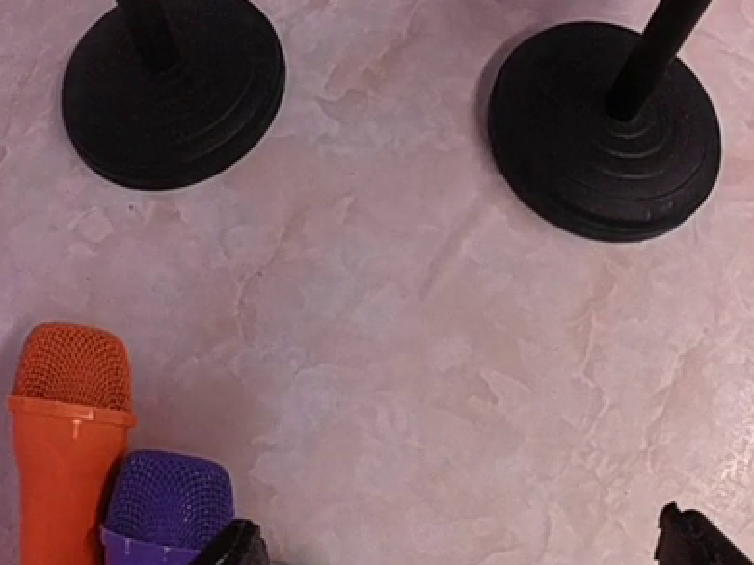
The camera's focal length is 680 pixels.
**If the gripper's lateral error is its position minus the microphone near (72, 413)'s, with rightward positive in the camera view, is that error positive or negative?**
positive

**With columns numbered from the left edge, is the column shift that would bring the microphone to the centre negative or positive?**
positive

